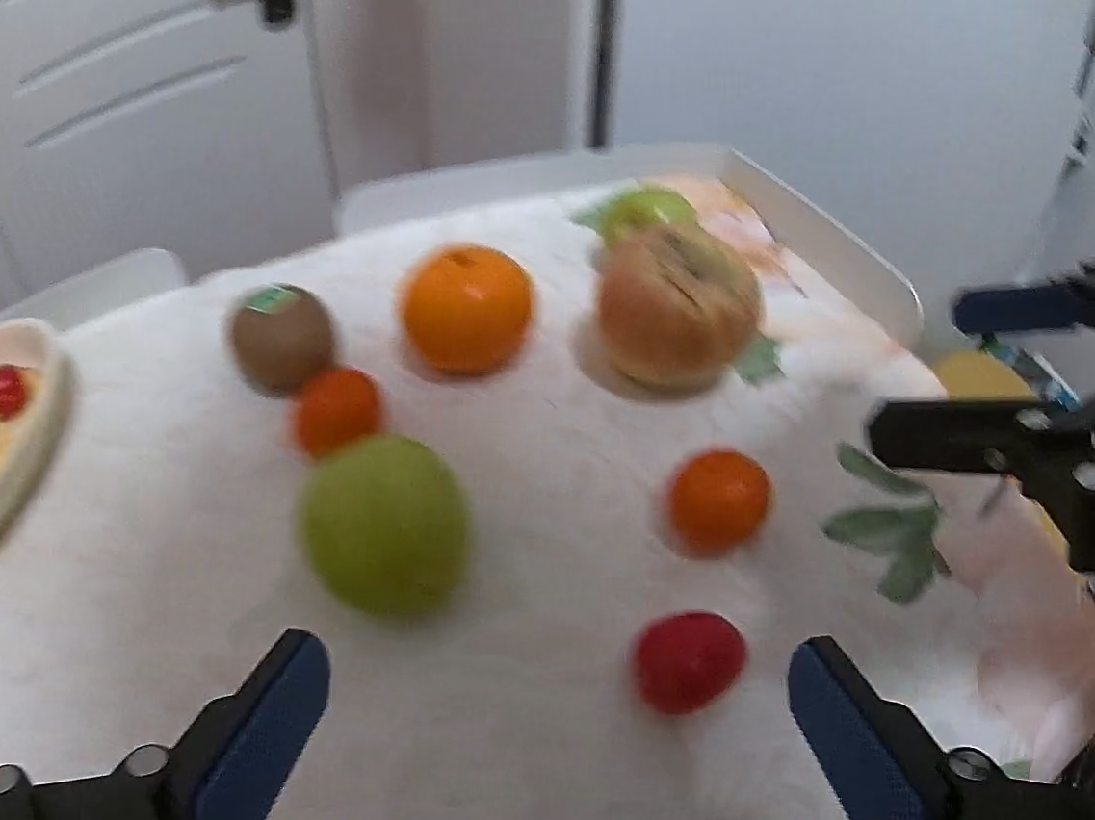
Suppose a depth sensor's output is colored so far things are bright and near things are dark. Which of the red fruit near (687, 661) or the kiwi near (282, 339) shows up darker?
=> the red fruit
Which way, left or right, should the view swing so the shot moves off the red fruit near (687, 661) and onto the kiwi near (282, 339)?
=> left
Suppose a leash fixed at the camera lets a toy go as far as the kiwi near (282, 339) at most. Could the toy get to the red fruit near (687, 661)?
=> yes
